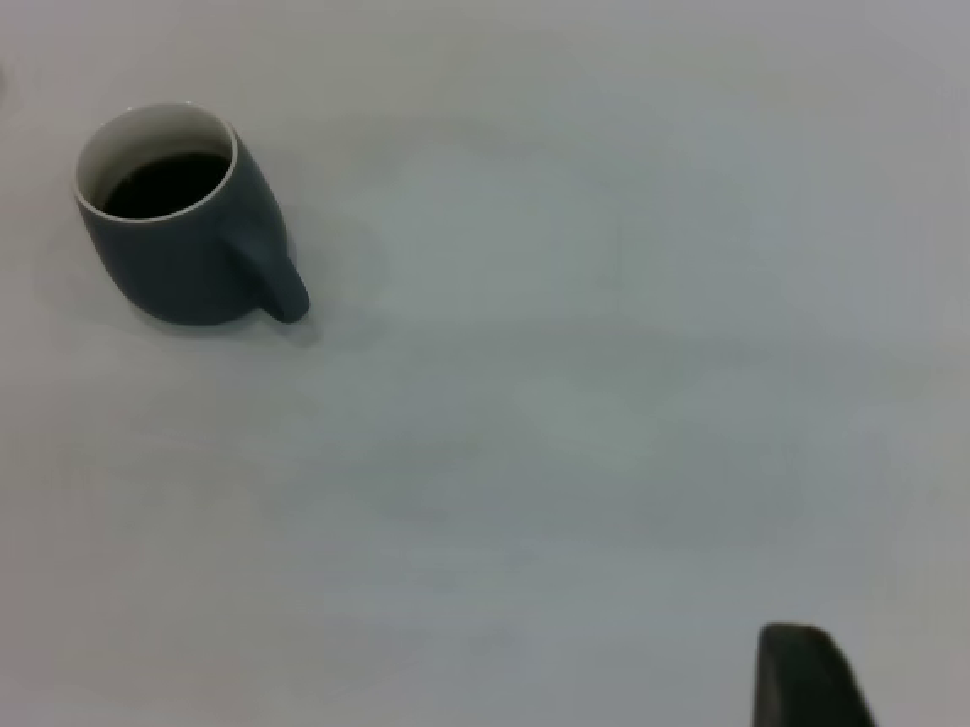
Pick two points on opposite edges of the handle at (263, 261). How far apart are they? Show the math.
True size ≈ 6.3 cm
Edge pixels: (241, 224), (298, 319)
Size in the image = √((298 - 241)² + (319 - 224)²) = 111 px
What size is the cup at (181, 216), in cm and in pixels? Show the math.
True size ≈ 12.1 cm
Edge pixels: (134, 108), (228, 320)
Size in the image = √((228 - 134)² + (320 - 108)²) = 232 px
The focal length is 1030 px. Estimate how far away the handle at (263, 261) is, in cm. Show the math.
Depth = focal length · true size / size in the image = 1030 · 6.3 / 111 = 58.5 cm
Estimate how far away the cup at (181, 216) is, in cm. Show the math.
Depth = focal length · true size / size in the image = 1030 · 12.1 / 232 = 53.7 cm
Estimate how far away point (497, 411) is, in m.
0.556
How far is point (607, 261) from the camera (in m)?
0.609
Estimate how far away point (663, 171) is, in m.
0.644
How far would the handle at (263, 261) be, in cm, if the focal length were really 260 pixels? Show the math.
Depth = focal length · true size / size in the image = 260 · 6.3 / 111 = 14.8 cm
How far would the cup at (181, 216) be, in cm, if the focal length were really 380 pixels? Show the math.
Depth = focal length · true size / size in the image = 380 · 12.1 / 232 = 19.8 cm
